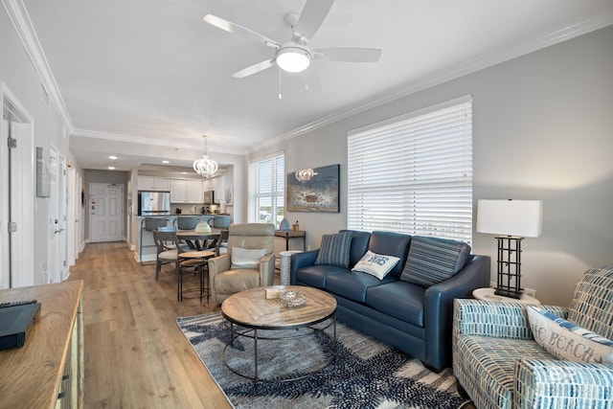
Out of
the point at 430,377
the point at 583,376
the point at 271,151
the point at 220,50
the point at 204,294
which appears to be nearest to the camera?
the point at 583,376

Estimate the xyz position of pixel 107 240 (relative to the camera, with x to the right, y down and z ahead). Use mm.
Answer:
(-6761, 1238, 10086)

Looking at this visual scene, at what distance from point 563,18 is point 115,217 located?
38.7 feet

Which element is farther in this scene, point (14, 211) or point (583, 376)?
point (14, 211)

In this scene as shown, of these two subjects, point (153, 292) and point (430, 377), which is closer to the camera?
point (430, 377)

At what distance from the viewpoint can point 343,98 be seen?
3893 millimetres

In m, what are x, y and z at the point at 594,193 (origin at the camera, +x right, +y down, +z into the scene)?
(2.17, -0.08, 2.23)

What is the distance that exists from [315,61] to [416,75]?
113 centimetres

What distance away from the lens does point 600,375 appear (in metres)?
1.25

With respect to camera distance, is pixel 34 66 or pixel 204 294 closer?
pixel 34 66

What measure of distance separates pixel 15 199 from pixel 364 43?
10.6 ft

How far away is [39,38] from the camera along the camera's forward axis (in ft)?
8.20

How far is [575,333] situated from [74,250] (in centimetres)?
802

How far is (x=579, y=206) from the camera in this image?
230 centimetres

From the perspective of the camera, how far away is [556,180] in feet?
7.97

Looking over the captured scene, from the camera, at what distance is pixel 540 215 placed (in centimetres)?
219

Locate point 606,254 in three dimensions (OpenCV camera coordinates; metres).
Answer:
(2.21, 0.37, 2.18)

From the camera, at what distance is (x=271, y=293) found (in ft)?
8.51

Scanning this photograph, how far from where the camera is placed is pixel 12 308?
117cm

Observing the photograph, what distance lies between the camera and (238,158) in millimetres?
7445

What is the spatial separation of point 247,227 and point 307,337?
1952mm

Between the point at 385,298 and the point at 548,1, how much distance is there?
2.48 metres

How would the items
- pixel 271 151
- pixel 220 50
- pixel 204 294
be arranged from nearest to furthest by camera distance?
1. pixel 220 50
2. pixel 204 294
3. pixel 271 151
